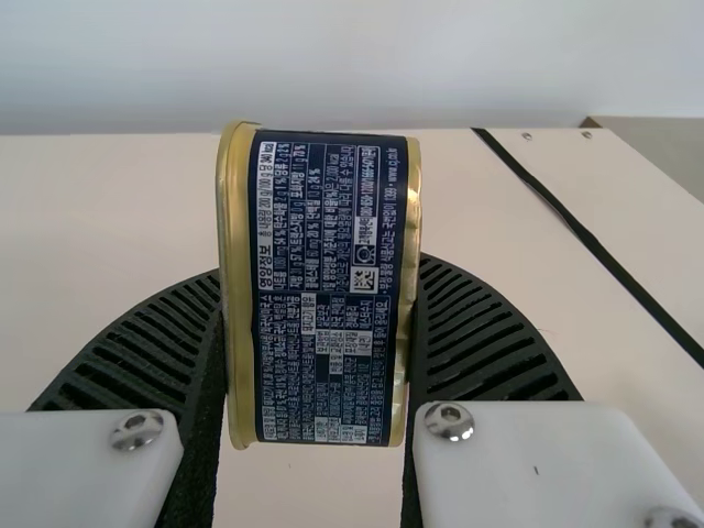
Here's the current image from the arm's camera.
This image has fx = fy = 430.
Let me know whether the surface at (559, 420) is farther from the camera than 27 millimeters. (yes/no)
yes
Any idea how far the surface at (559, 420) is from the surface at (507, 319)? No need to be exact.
My estimate is 33 millimeters.
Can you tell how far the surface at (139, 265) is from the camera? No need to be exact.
Approximately 275 millimeters.
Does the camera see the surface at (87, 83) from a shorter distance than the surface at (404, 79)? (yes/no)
yes
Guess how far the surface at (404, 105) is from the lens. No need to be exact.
522 millimeters or so.
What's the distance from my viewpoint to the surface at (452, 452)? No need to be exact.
Roughly 61 millimeters from the viewpoint.
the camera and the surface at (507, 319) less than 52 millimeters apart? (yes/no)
no
